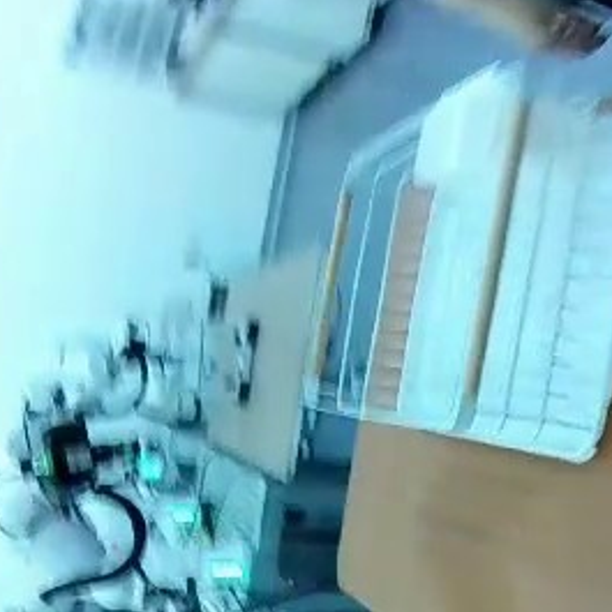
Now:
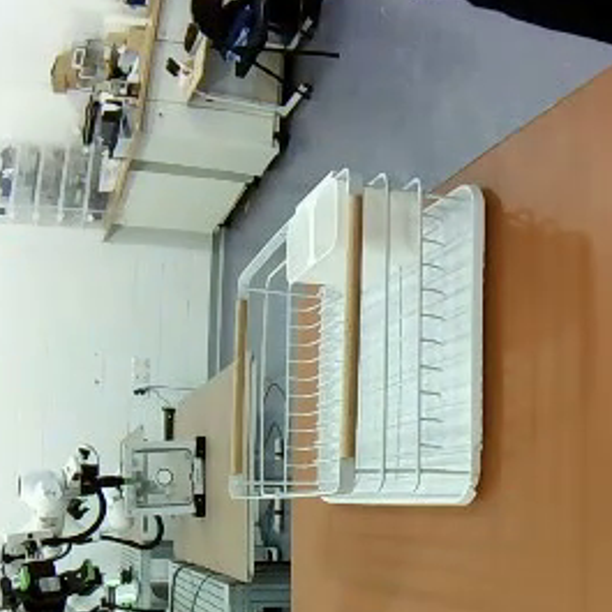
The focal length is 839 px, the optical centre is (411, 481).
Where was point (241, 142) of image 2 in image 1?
[331, 24]
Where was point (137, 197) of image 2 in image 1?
[216, 64]
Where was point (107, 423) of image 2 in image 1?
[153, 289]
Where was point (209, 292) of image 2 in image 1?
[272, 172]
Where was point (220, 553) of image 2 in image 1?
[260, 446]
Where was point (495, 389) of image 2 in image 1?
out of view
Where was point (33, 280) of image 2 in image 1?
[97, 136]
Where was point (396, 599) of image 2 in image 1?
[476, 543]
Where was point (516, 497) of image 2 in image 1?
out of view
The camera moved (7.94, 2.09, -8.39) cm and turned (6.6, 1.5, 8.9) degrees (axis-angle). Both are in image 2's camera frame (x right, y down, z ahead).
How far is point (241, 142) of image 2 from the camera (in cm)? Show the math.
Match in image 1: (331, 24)
Lens distortion: too large to triangulate
Depth by eye ≈ 484.1 cm
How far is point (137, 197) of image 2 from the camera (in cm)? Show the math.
Match in image 1: (216, 64)
Lens distortion: too large to triangulate
Depth by eye ≈ 541.3 cm
